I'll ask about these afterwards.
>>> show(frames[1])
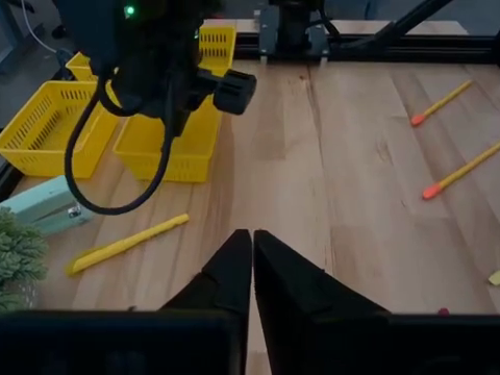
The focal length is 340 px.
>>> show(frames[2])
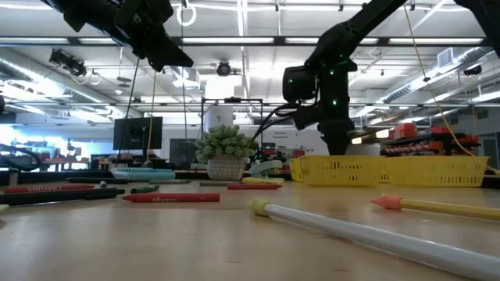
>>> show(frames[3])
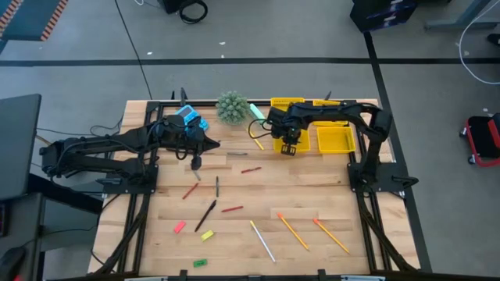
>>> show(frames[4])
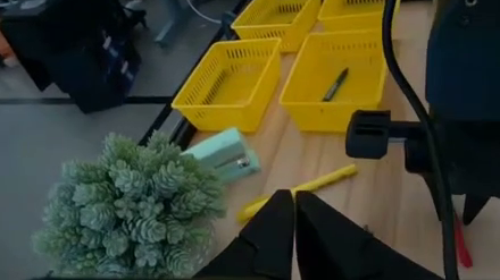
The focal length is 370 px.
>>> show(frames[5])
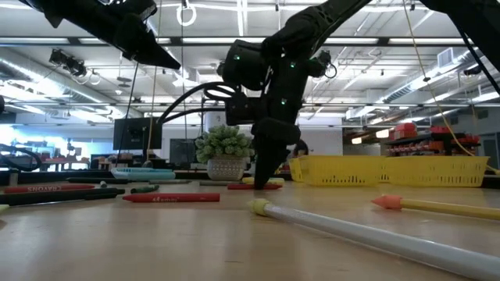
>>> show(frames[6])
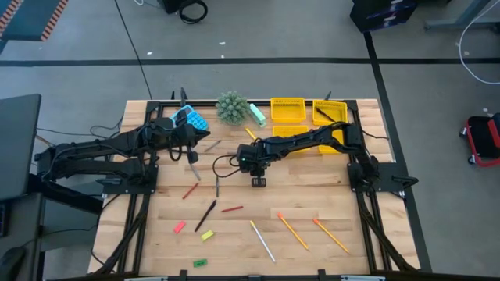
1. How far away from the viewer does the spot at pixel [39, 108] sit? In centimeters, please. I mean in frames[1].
approx. 44.8 cm
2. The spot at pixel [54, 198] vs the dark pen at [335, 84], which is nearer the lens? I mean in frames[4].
the spot at pixel [54, 198]
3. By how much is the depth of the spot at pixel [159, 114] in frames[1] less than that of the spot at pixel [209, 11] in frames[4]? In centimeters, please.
257.4 cm
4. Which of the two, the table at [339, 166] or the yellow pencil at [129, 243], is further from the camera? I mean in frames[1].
the table
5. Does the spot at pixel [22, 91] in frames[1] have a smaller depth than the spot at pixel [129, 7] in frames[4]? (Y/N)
Y
